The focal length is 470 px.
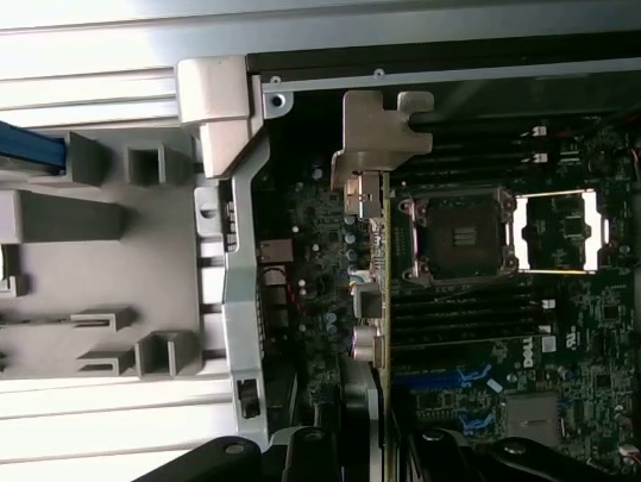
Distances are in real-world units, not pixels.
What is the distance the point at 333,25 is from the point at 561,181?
22.6cm

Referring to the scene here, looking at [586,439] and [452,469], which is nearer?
[452,469]

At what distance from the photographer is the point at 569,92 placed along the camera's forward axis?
0.302 metres

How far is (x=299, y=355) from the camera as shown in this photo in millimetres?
383

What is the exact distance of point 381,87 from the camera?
23.2cm

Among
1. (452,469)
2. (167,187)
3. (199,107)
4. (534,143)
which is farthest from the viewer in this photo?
(167,187)

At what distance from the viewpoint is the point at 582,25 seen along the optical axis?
1.246 ft

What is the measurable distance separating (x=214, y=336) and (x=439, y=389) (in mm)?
195

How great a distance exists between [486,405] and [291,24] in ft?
1.162

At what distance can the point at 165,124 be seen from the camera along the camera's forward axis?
396mm

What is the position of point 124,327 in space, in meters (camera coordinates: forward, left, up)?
(0.396, 0.165, -0.073)

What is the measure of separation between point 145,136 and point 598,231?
1.172 ft

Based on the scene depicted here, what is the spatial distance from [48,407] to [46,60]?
294 mm

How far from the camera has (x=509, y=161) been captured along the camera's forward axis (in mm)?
371

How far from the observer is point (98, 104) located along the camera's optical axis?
39.7 cm

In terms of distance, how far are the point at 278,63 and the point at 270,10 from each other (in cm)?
19.6

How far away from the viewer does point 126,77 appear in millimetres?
396

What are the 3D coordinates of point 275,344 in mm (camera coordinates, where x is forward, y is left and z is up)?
(362, 35, -80)

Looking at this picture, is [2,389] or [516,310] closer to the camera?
[516,310]

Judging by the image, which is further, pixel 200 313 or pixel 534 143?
pixel 200 313

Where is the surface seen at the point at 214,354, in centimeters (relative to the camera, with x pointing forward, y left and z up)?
(40.1, 9.0, -9.7)

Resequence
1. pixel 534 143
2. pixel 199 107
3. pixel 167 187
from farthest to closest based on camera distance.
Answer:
pixel 167 187, pixel 534 143, pixel 199 107

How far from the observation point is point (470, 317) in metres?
0.374
